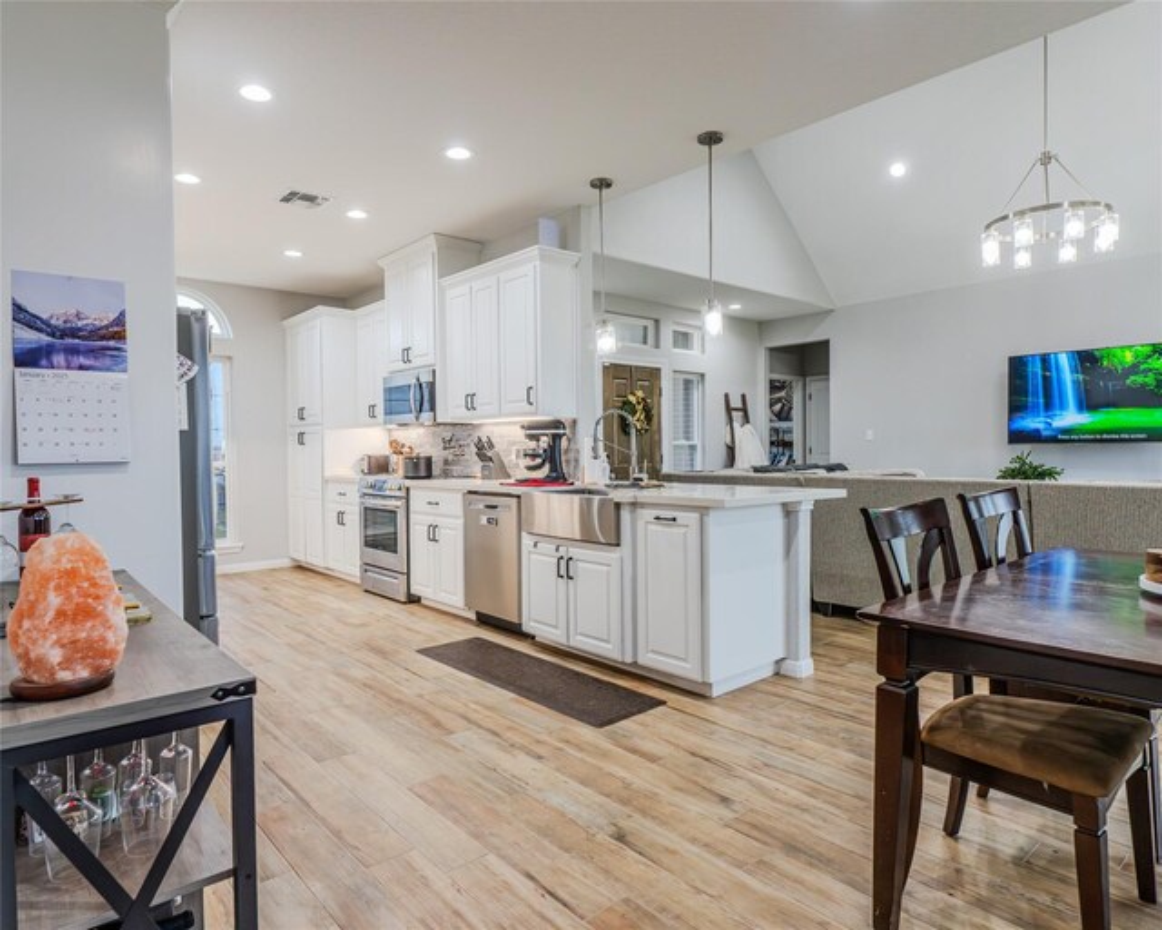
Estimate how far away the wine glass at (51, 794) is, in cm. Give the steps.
Edge pixels: (48, 763), (33, 856)
Real size ≈ 16.7 cm
Apparent size = √((48 - 33)² + (856 - 763)²) = 94 px
Focal length ≈ 710 px
Distance = focal length · real size / apparent size = 710 · 16.7 / 94 = 126.1 cm
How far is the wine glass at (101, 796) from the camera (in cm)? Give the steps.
Edge pixels: (100, 749), (104, 833)
Real size ≈ 15.6 cm
Apparent size = √((104 - 100)² + (833 - 749)²) = 84 px
Distance = focal length · real size / apparent size = 710 · 15.6 / 84 = 131.9 cm
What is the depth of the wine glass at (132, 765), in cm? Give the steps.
Edge pixels: (146, 742), (117, 788)
Real size ≈ 10.3 cm
Apparent size = √((146 - 117)² + (788 - 742)²) = 54 px
Distance = focal length · real size / apparent size = 710 · 10.3 / 54 = 135.4 cm
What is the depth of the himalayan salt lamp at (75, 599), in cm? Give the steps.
Edge pixels: (68, 531), (68, 683)
Real size ≈ 23.3 cm
Apparent size = 683 - 531 = 152 px
Distance = focal length · real size / apparent size = 710 · 23.3 / 152 = 108.8 cm
